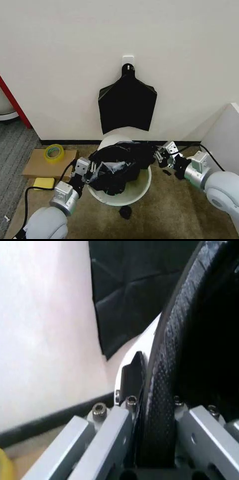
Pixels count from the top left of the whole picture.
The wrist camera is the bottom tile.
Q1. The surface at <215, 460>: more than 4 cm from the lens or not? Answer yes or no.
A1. yes

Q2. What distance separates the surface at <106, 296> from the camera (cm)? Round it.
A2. 34 cm

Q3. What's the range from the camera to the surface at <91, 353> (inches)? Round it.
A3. 18 in

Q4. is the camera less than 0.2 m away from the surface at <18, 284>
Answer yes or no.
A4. no

